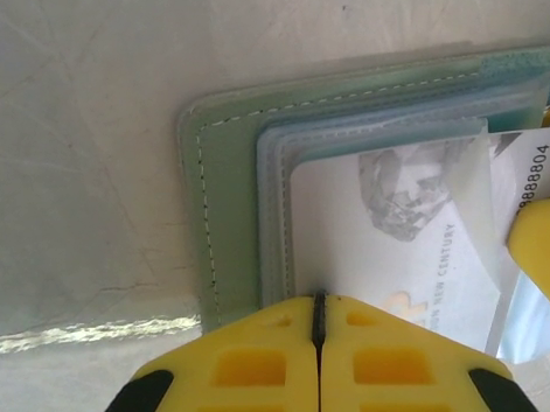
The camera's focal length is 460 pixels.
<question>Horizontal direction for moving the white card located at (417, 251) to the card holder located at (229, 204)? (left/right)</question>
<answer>Left.</answer>
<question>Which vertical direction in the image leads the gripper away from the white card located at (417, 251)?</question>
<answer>Down.</answer>
